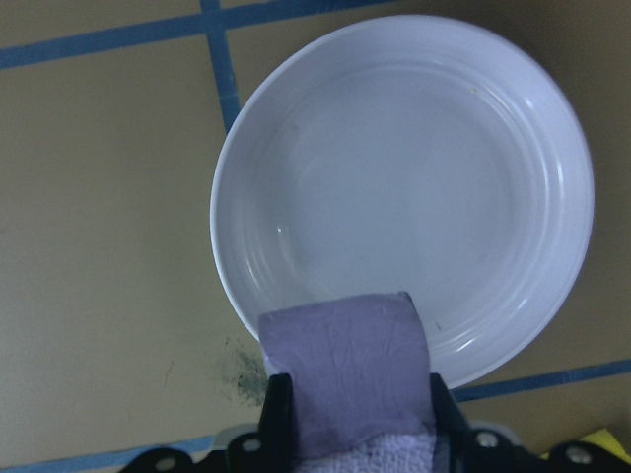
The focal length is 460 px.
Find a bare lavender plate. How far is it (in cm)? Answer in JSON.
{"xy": [415, 188], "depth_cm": 25.4}
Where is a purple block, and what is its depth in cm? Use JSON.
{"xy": [348, 370], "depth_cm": 13.7}
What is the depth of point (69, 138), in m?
0.24
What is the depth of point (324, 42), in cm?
21.6
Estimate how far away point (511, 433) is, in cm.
29.7
